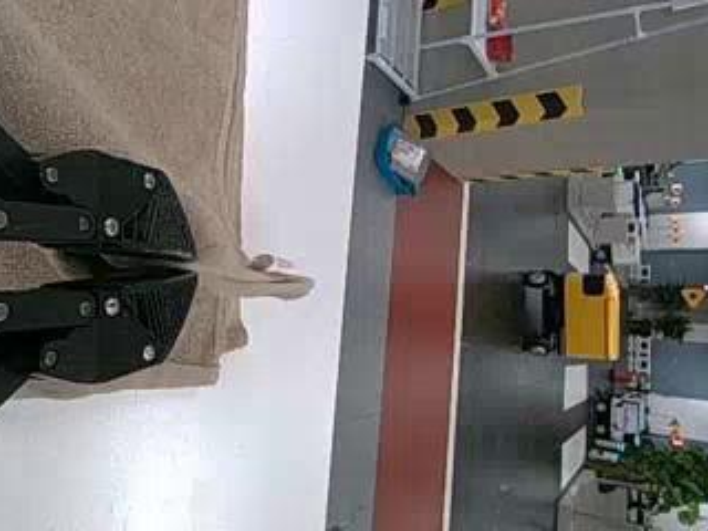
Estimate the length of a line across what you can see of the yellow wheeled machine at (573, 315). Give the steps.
Real span ≈ 70.4 cm
Edges: (573, 273), (573, 357)
Span in the image = 357 - 273 = 84 px
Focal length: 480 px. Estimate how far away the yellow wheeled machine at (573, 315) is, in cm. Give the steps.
Distance = focal length * real span / span in the image = 480 * 70.4 / 84 = 402.3 cm
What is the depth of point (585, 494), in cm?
650.8
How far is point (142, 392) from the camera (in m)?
0.307
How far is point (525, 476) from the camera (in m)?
4.227
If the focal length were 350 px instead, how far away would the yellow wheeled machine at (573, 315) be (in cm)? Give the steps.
Distance = focal length * real span / span in the image = 350 * 70.4 / 84 = 293.3 cm
